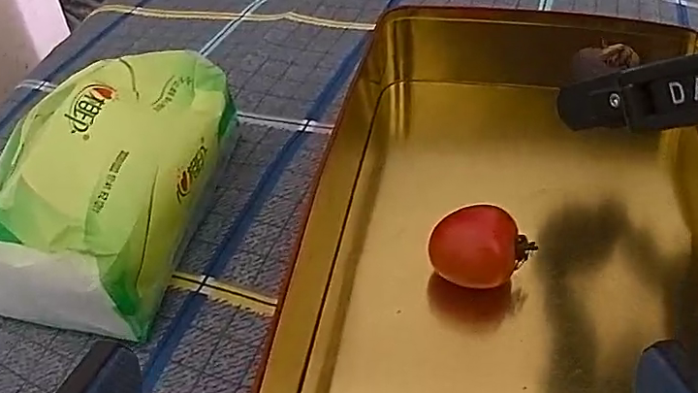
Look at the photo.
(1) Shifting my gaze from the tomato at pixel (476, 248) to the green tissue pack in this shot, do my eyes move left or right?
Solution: left
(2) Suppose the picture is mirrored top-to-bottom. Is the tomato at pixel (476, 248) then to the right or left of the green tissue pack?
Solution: right
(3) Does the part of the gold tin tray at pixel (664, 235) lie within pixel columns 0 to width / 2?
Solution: no
